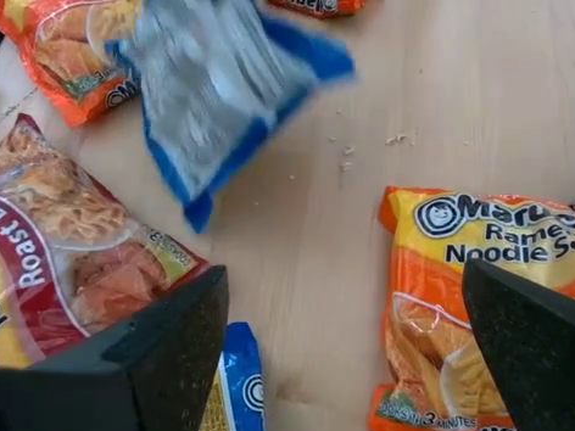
Query: Which direction, right or left, would the red packet seen at (28, 257) need to go to end up on the other side of the orange packet seen at (435, 273) as seen by the camera?
Result: right
Query: Sweeping your eyes across the image from left to right, which do you reach first, the orange packet seen at (435, 273) or the red packet seen at (28, 257)?
Result: the red packet
